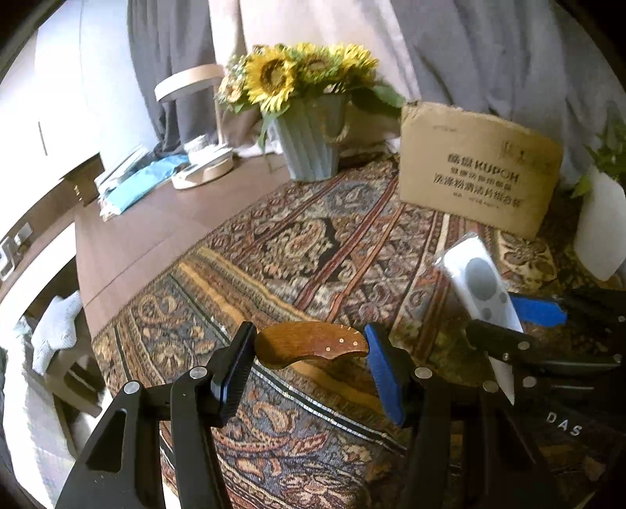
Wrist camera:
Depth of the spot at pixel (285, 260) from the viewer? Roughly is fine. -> The spot at pixel (285, 260) sits 26 cm from the camera.
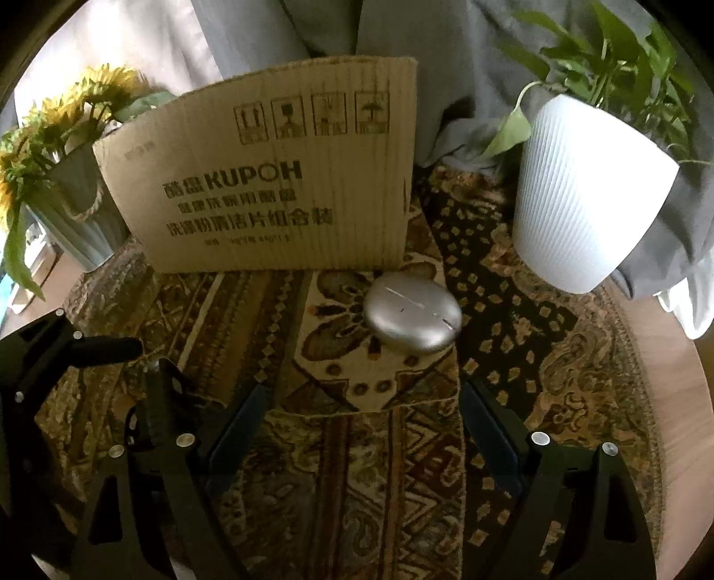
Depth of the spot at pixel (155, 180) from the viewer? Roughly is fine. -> The spot at pixel (155, 180) sits 13 cm from the camera.
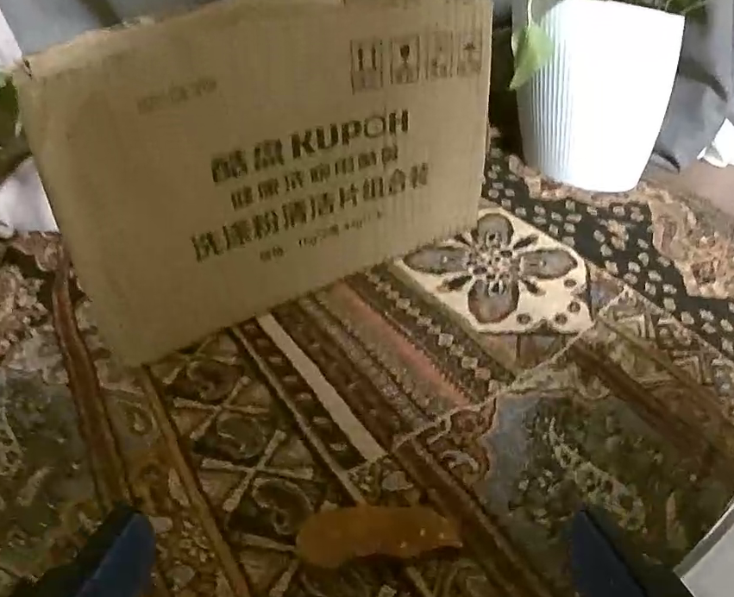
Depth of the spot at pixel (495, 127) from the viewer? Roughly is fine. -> The spot at pixel (495, 127) sits 46 cm from the camera.
